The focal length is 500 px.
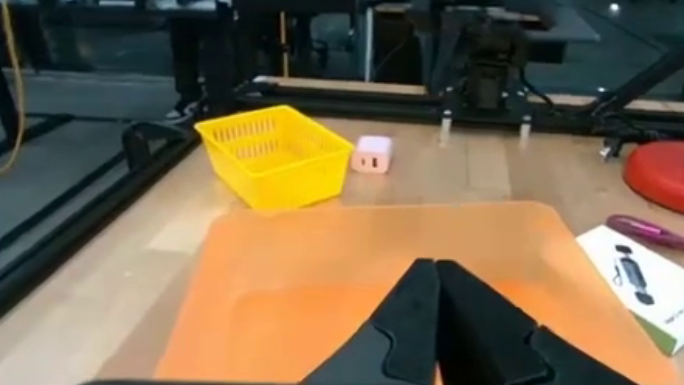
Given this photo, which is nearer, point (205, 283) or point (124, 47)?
point (205, 283)

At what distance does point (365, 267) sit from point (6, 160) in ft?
9.013

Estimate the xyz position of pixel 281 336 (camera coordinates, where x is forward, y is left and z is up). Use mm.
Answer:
(356, 42, -101)

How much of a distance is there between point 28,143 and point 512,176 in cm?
285.8

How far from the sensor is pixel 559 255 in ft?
1.165

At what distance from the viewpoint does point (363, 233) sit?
39.0 centimetres

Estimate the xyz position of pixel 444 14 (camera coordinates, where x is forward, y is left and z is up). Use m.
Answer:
(0.463, -0.096, 0.166)

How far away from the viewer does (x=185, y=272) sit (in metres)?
0.423

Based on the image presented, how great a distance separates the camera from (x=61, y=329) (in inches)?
14.46

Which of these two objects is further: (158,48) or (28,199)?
(158,48)

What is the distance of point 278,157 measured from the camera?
61.1 centimetres

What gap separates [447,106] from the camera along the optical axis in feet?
2.318

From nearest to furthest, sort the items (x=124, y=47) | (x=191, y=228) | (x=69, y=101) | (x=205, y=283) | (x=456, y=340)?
(x=456, y=340)
(x=205, y=283)
(x=191, y=228)
(x=69, y=101)
(x=124, y=47)

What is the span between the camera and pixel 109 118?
2.994 meters

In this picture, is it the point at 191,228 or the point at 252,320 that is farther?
the point at 191,228

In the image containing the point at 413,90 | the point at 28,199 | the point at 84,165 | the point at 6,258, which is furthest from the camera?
the point at 84,165

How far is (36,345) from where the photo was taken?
354 millimetres

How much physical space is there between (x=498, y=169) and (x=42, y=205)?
214.3 cm

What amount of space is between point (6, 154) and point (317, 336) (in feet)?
9.322

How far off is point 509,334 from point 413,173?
1.685 feet

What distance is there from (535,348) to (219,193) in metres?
0.500

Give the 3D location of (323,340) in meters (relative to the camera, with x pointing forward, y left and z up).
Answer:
(0.350, 0.012, -0.103)

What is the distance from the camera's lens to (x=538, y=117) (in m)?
0.683
